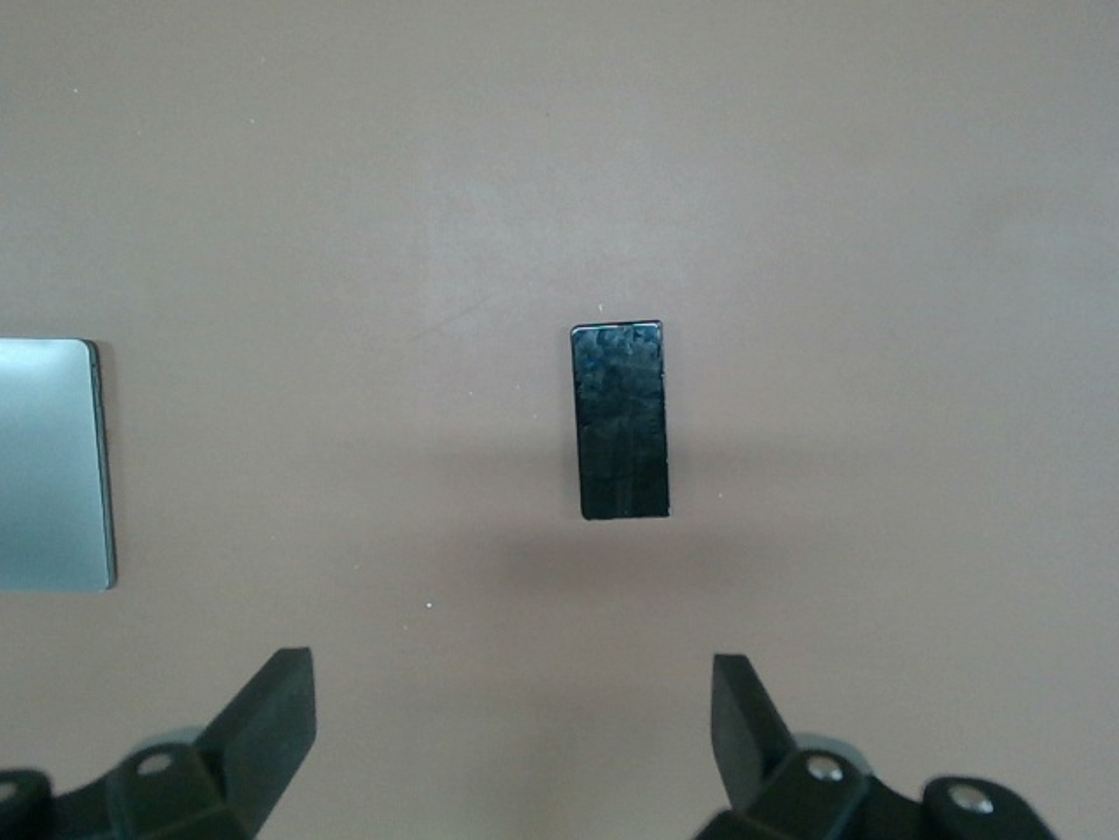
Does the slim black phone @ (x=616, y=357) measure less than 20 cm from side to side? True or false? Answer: True
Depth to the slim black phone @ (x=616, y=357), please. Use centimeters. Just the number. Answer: 53.0
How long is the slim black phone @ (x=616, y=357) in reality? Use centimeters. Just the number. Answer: 15.3
